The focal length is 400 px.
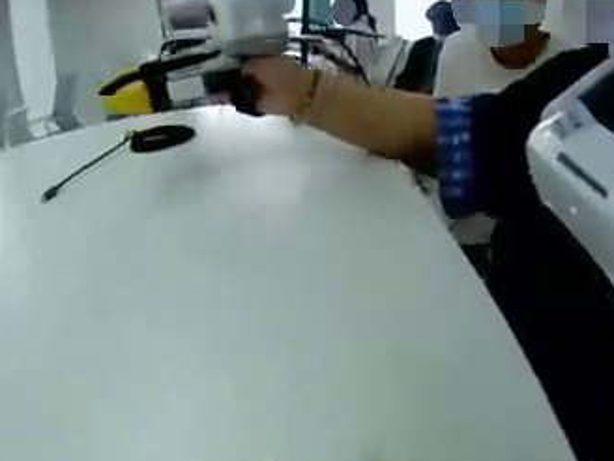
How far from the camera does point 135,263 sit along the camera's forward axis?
24.8 centimetres

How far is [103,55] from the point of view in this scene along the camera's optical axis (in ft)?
14.105

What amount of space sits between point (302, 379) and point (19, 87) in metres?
4.671

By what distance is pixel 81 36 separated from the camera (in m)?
4.137

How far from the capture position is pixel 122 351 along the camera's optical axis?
17.4 centimetres

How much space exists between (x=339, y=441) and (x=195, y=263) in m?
0.152

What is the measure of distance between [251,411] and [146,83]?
310 mm

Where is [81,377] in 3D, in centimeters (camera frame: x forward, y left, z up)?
(15.7, 10.9, -6.6)

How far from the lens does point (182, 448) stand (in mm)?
127

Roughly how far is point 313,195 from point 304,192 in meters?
0.011

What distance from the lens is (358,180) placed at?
363mm

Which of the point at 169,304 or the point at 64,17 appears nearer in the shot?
the point at 169,304

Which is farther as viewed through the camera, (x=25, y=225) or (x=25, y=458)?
(x=25, y=225)

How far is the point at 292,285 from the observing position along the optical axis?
22.0cm

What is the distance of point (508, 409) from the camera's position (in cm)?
13.8

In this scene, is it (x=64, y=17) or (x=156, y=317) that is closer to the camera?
(x=156, y=317)

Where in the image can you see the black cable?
(152, 139)

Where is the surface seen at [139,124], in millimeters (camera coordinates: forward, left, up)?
(708, 322, 219)
